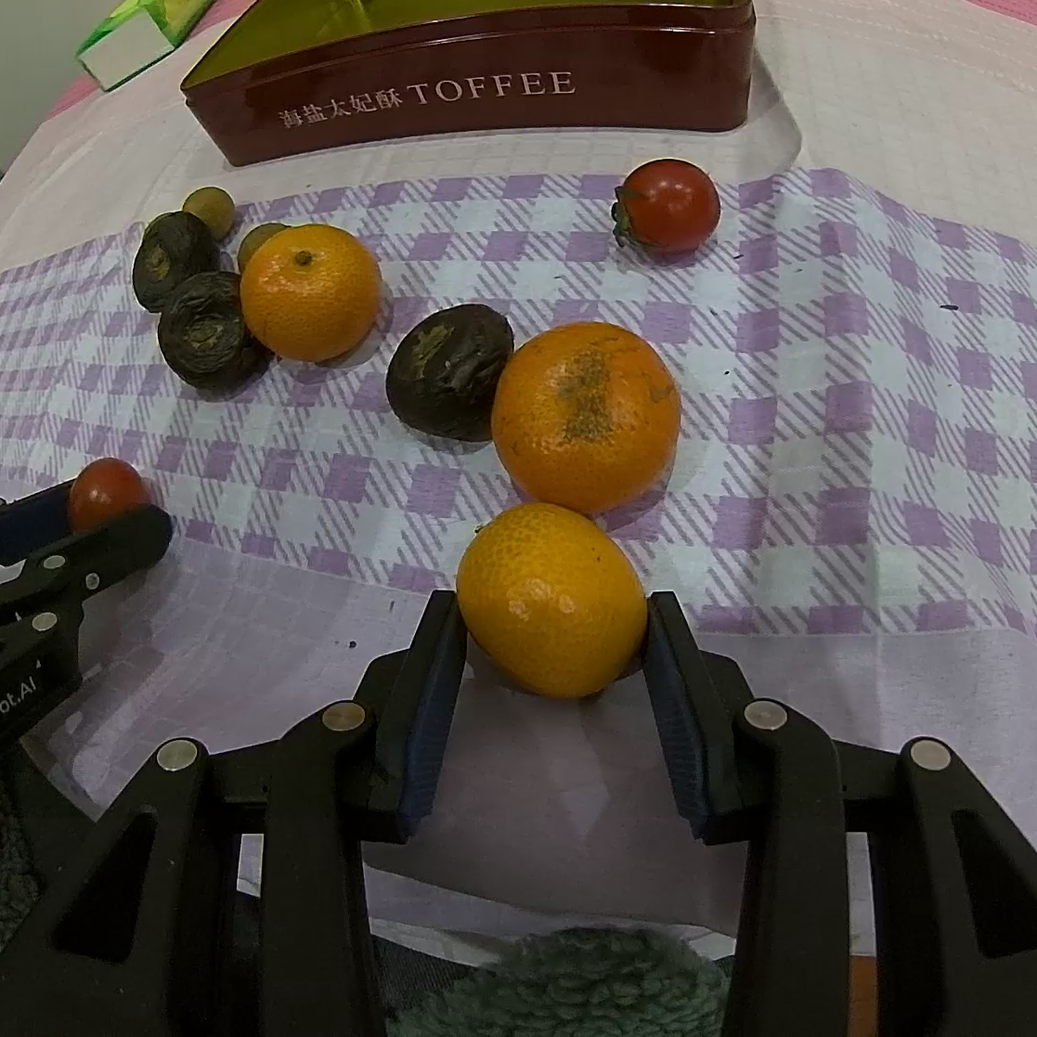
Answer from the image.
As the camera sees it, on which side, right or left, is the dark fruit at 448,364 free to be touched without a sideways swipe also catching the small red tomato at 665,209? Answer in JSON. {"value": "left"}
In the camera image, the small red tomato at 665,209 is absent from which side of the dark fruit at 448,364: right or left? Answer in JSON. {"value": "left"}
